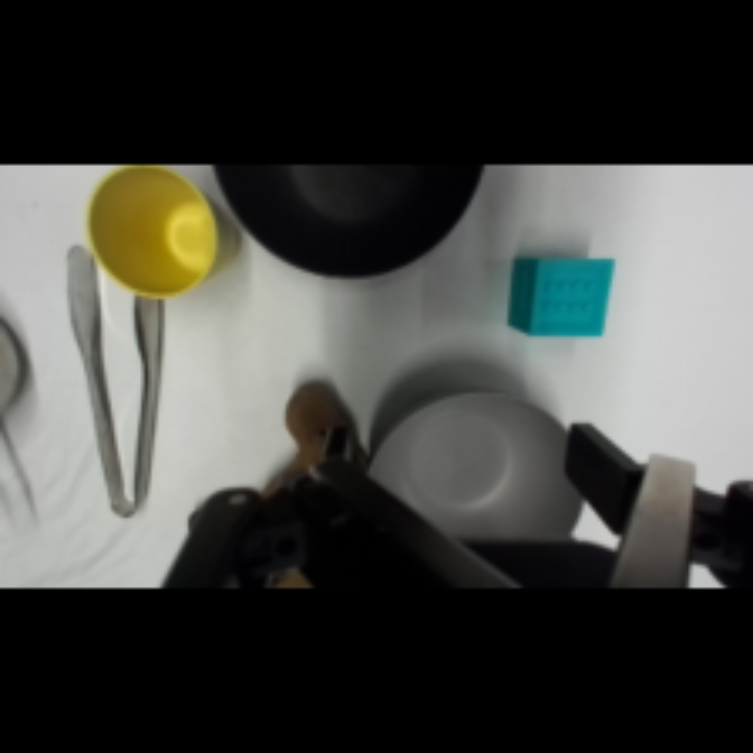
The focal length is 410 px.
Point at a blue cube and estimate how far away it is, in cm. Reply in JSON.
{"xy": [549, 297], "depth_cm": 29.0}
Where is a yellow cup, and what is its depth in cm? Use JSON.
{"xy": [152, 230], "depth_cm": 30.7}
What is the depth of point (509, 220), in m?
0.32
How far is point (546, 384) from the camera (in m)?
0.36
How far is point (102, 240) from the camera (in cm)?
25.8
